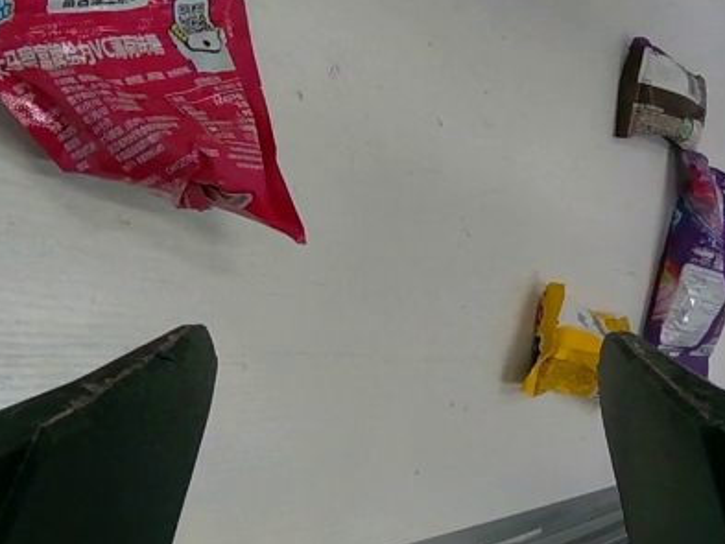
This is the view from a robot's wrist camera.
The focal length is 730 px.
Projected onto the approach axis, the distance from the fingertips to the purple pouch near <711, 218> comes to 27 centimeters.
The red pouch near <107, 30> lies roughly 13 centimeters from the fingertips.
I need to move sideways to line up with the purple pouch near <711, 218>, and the move is 21 centimeters right.
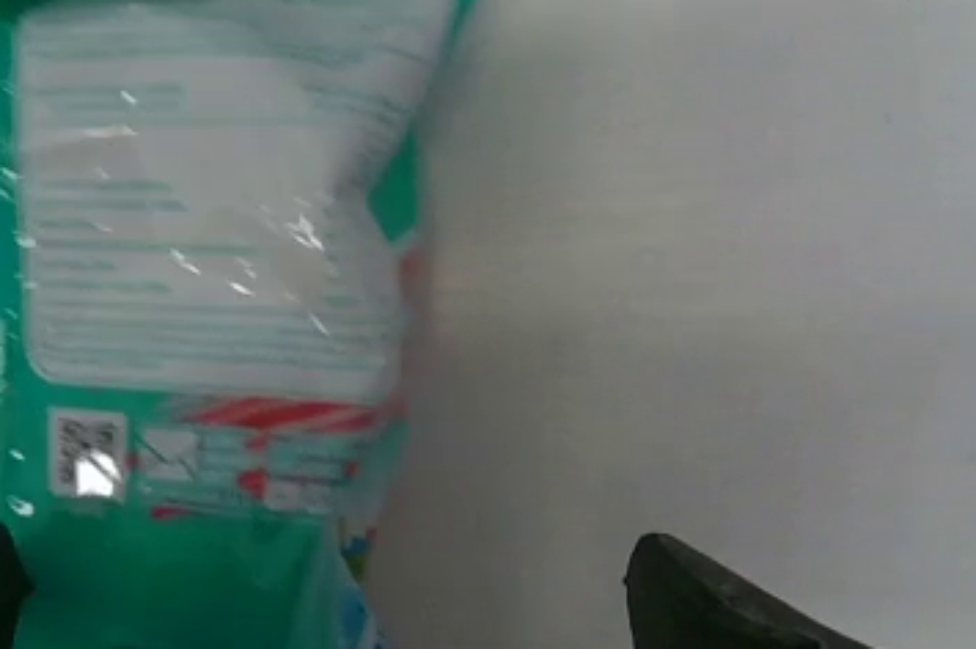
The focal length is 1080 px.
Projected onto the approach axis, the distance from the fingertips to the green packet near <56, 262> comes to 3 centimeters.
I need to move sideways to line up with the green packet, and the move is 4 centimeters left.
